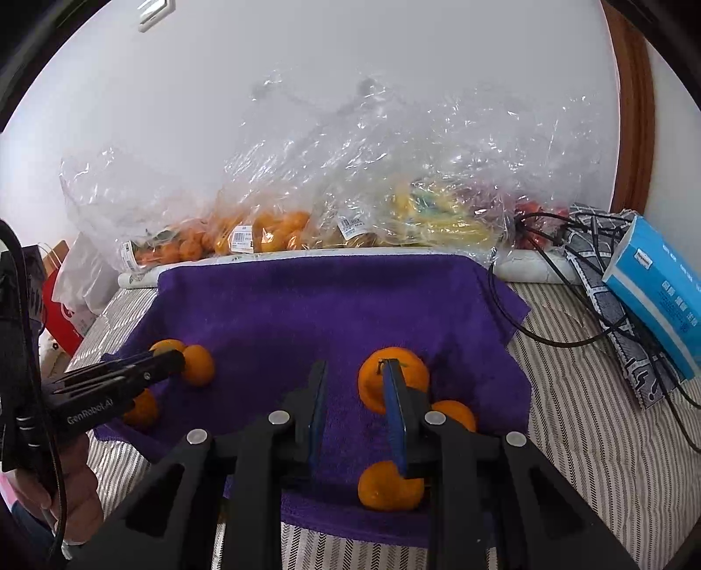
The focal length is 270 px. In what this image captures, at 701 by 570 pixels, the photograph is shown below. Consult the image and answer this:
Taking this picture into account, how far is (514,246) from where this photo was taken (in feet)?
0.77

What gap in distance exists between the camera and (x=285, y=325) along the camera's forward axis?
0.786ft

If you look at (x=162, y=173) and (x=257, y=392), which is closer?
(x=257, y=392)

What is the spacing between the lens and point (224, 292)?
276 millimetres

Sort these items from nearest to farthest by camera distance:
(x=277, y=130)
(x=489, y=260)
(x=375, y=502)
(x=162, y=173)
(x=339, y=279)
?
1. (x=375, y=502)
2. (x=489, y=260)
3. (x=339, y=279)
4. (x=277, y=130)
5. (x=162, y=173)

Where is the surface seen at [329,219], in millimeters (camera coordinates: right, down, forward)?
(-30, -90, 298)

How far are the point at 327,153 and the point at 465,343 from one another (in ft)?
0.90

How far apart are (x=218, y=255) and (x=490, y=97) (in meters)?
0.46

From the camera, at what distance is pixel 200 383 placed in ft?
0.62

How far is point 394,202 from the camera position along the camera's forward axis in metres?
0.27

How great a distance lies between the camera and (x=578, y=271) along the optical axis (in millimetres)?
195

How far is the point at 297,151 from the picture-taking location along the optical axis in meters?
0.31

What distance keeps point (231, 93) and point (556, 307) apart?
50.2cm

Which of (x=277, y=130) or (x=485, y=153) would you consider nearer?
(x=485, y=153)

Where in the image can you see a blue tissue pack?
(657,281)

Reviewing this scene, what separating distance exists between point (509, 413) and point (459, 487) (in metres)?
0.09

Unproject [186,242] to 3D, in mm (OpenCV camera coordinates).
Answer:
(-274, -91, 369)

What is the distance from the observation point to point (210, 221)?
38.8 centimetres
